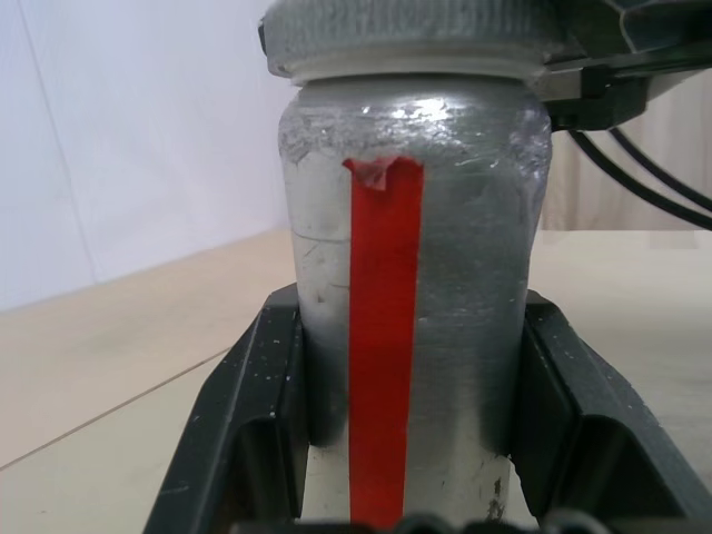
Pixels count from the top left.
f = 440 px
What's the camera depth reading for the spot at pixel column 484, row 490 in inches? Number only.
3.1
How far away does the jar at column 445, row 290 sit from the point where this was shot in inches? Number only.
2.4
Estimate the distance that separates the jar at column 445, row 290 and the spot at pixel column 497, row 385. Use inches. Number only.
0.8
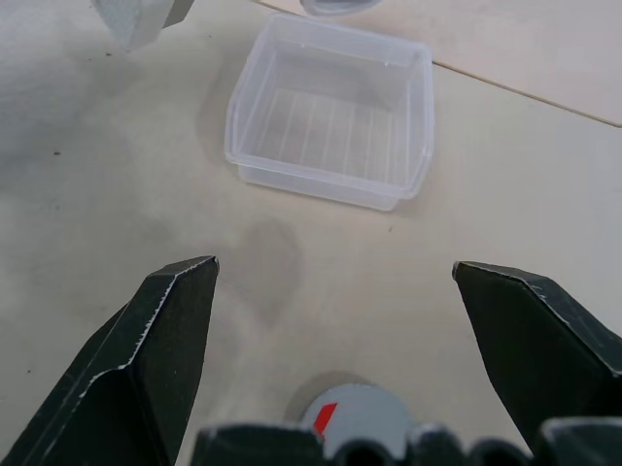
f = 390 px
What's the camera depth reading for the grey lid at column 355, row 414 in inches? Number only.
6.2
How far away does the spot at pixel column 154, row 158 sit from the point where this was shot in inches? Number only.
8.9
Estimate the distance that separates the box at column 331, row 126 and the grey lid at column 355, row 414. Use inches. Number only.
7.1
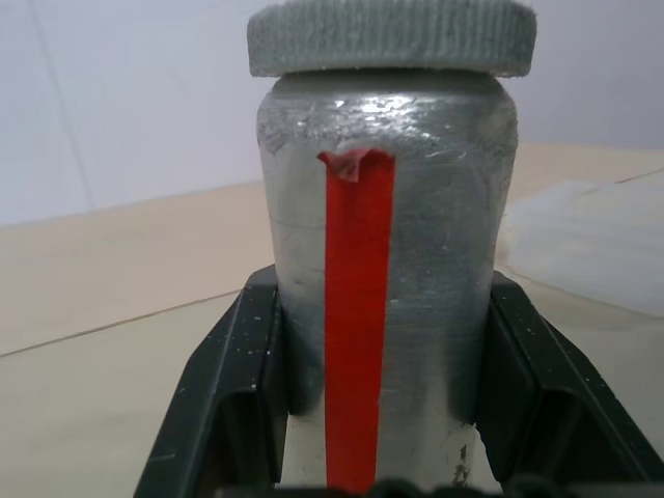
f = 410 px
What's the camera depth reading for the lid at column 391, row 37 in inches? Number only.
2.1
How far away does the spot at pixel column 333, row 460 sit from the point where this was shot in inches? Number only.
2.9
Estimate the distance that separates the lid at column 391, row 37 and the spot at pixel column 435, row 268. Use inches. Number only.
1.3
